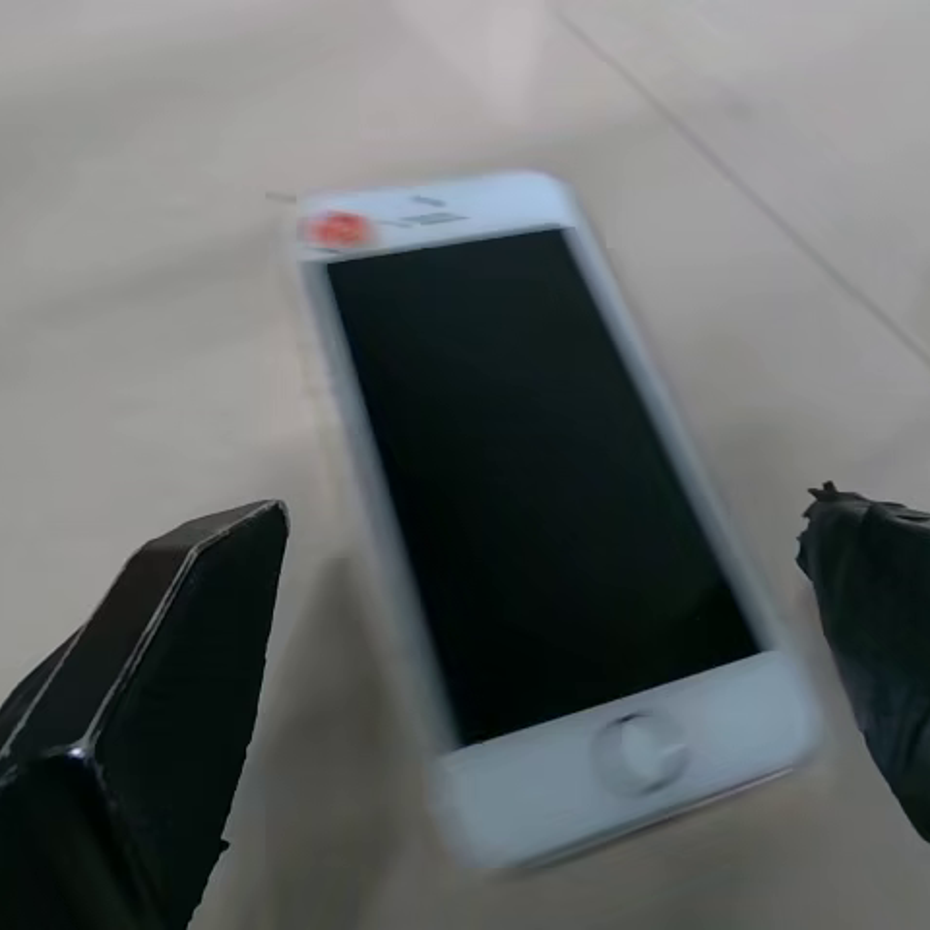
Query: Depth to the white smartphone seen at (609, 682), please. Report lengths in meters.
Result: Roughly 0.103 m from the viewpoint.
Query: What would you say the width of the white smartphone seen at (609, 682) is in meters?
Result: Something like 0.053 m.
